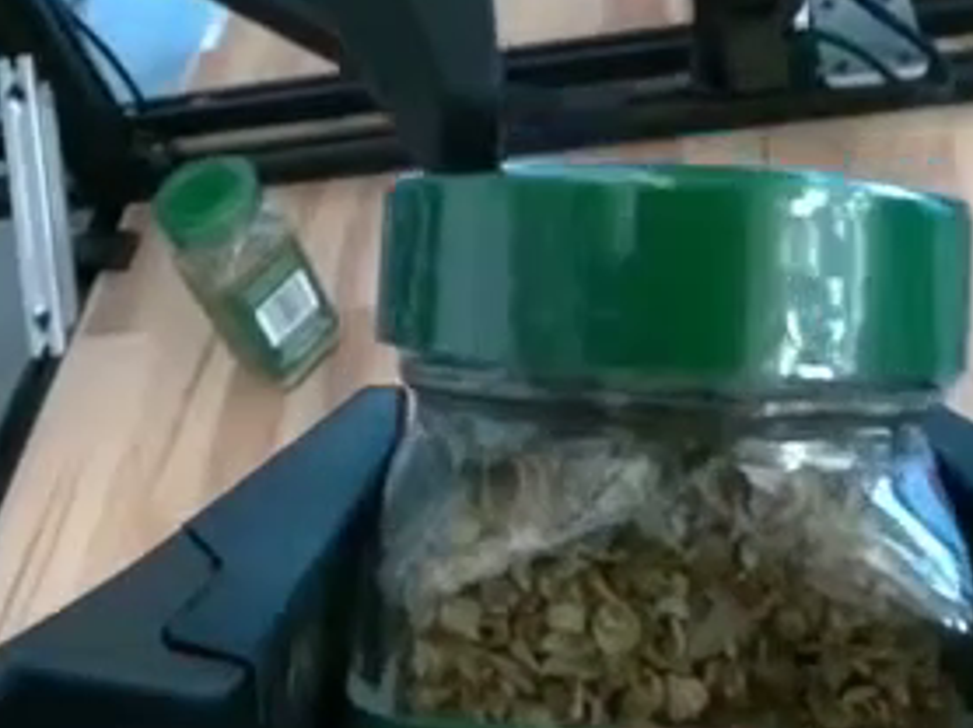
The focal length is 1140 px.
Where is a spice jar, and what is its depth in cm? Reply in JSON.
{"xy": [239, 257], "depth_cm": 47.1}
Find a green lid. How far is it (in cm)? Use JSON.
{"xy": [698, 274], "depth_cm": 6.9}
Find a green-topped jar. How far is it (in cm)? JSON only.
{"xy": [673, 624], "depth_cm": 6.9}
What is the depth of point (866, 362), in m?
0.07
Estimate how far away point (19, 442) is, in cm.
54.2
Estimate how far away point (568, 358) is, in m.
0.07
